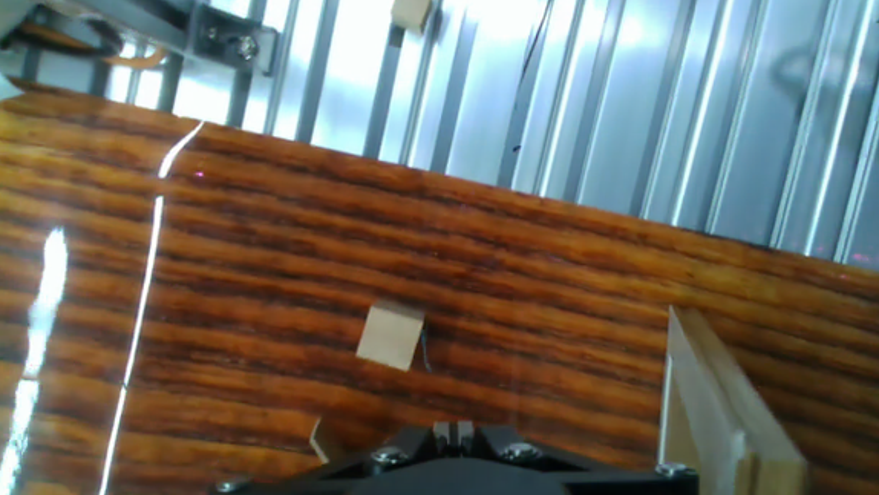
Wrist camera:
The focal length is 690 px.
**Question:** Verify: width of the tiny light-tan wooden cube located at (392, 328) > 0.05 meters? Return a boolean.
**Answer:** false

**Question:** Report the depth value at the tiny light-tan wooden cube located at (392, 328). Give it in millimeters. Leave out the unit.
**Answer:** 378

